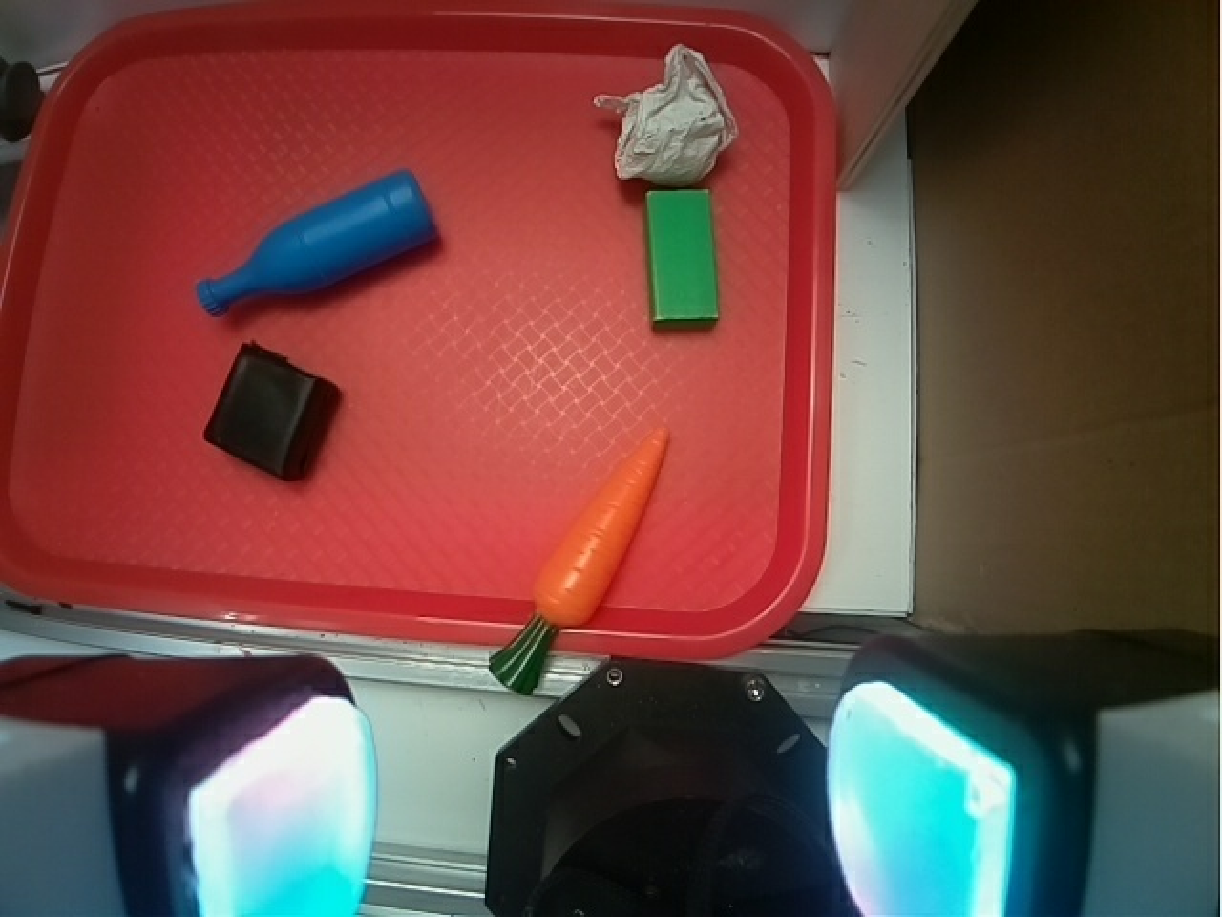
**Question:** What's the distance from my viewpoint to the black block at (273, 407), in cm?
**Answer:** Depth: 27.5 cm.

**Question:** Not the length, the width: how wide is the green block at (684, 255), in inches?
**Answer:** About 1.3 in, judging by the image.

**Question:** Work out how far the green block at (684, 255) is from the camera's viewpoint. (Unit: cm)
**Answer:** About 28.8 cm.

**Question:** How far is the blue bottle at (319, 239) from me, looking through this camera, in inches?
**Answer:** It's 11.0 in away.

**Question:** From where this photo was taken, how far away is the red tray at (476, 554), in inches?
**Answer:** Close to 11.5 in.

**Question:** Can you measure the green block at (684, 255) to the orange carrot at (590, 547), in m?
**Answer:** Somewhere around 0.140 m.

